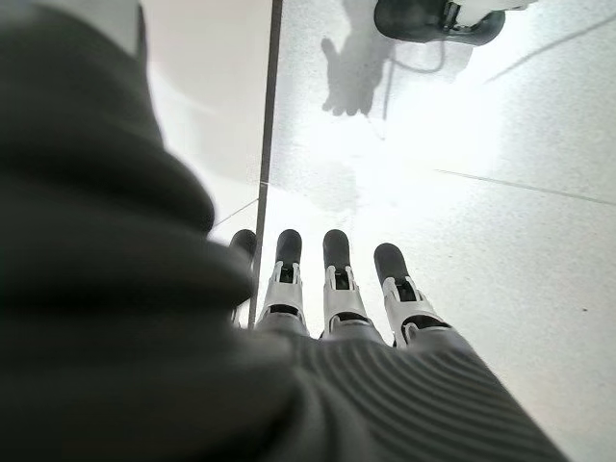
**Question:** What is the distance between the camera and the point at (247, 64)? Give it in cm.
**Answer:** I'd estimate 40.4 cm.

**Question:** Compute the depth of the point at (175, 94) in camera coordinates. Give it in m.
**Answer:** Around 0.291 m.

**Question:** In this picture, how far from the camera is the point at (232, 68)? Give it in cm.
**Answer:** The camera is 37.2 cm from the point at (232, 68).

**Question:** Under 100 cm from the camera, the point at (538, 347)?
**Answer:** Yes.

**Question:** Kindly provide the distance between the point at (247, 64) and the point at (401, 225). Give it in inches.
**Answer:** ~14.9 in

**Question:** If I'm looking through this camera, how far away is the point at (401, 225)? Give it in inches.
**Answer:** 21.3 in, roughly.

